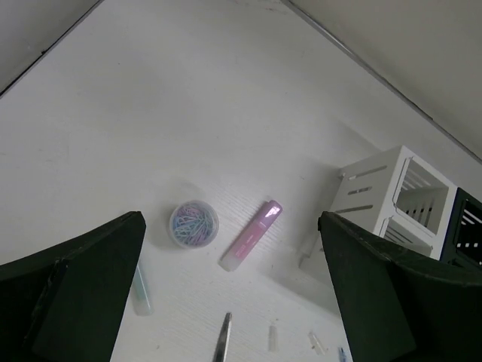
The tub seen at (193, 224) measures 6 cm across.
Measured along its longest side, the pink highlighter seen at (252, 235) is about 12 cm.
In reality, the pink highlighter seen at (252, 235) is 3 cm wide.
Of the white organizer seen at (392, 196) and the pink highlighter seen at (252, 235), the one with the larger depth is the pink highlighter.
